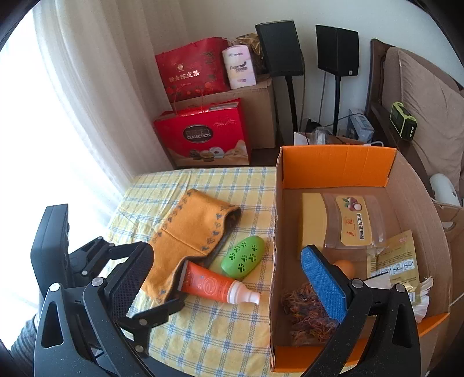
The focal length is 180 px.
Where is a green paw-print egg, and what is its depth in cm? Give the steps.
Position in the image: (242, 257)
Opposite edges: (225, 275), (262, 238)
Size in the image = √((262 − 225)² + (275 − 238)²) = 52 px
Physical size ≈ 7.5 cm
Depth = focal length × physical size ÷ size in the image = 180 × 7.5 ÷ 52 = 26.0 cm
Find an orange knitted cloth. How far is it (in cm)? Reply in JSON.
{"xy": [188, 235], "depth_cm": 30.1}
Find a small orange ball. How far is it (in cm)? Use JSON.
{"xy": [346, 267], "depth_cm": 17.7}
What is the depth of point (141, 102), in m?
0.452
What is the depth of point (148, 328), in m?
0.112
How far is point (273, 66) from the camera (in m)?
0.518
